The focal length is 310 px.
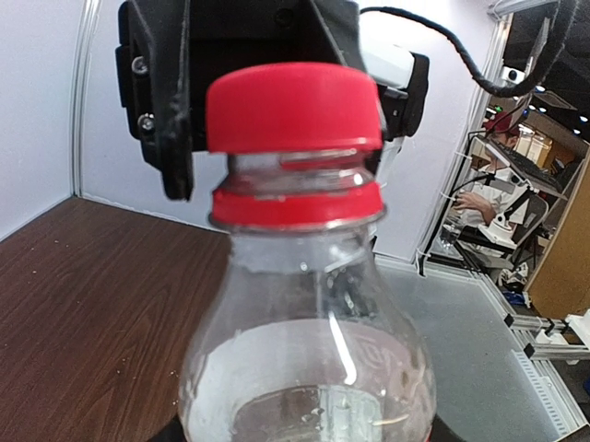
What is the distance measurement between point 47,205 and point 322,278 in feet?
2.94

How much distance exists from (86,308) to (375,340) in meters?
0.51

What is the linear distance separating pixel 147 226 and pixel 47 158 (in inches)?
13.65

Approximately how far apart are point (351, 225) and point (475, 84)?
2.554 feet

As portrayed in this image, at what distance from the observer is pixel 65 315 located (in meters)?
0.38

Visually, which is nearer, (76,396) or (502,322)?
(76,396)

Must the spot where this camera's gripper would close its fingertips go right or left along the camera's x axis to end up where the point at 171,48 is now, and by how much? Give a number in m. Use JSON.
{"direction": "left", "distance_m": 0.033}

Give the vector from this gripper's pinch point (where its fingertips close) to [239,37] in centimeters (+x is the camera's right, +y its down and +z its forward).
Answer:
(-2.4, -12.3, 0.2)

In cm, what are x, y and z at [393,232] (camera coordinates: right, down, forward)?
(23.9, 0.5, 79.7)

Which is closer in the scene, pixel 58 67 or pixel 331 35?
pixel 331 35

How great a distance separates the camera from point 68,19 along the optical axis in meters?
0.49

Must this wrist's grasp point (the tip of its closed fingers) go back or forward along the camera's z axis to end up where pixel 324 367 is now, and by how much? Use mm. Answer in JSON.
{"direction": "back", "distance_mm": 36}

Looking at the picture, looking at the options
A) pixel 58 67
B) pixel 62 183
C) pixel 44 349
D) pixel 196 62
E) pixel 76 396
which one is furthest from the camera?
pixel 62 183

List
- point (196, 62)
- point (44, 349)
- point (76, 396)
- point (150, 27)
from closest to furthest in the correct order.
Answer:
point (150, 27), point (196, 62), point (76, 396), point (44, 349)

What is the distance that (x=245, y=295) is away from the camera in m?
0.06

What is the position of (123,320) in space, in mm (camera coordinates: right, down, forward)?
(-280, 141, 416)

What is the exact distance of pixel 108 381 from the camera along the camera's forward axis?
0.32 metres

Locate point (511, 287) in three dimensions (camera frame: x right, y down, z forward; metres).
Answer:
(2.075, 0.570, 2.578)

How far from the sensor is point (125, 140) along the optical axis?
69.7cm

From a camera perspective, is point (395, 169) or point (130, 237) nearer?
point (130, 237)

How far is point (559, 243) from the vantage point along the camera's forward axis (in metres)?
2.17

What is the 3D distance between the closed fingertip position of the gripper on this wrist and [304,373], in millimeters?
44

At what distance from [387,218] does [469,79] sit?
0.42m

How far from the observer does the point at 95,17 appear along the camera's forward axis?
1.812 ft

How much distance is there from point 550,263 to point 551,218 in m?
0.96

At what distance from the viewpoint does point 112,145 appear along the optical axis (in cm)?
70.3

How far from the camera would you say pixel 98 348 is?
35.3 cm
